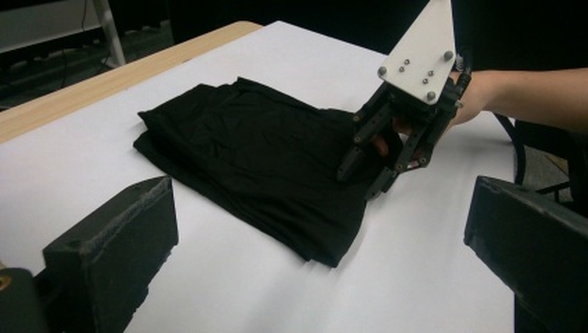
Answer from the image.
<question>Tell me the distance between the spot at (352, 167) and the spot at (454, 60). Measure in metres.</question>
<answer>0.139 metres.</answer>
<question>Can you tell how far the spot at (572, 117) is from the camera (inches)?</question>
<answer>13.4 inches.</answer>
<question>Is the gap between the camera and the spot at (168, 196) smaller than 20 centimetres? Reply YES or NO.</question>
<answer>YES.</answer>
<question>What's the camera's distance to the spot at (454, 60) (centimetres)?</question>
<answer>22.8 centimetres.</answer>
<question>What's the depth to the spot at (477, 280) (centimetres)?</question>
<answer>26.4 centimetres.</answer>
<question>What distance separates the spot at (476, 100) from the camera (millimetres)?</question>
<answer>326 millimetres.</answer>
